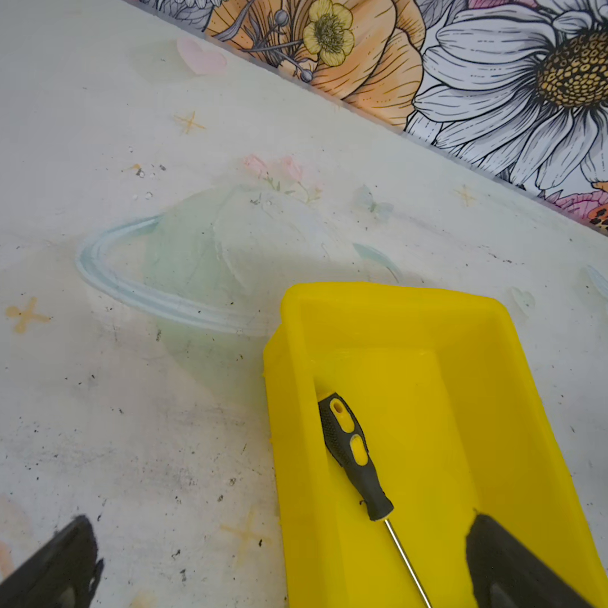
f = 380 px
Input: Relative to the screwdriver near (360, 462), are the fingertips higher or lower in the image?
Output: lower
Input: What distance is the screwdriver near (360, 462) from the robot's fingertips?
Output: approximately 16.2 centimeters
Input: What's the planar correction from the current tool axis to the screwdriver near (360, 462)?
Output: right: 5.0 centimeters; down: 9.6 centimeters
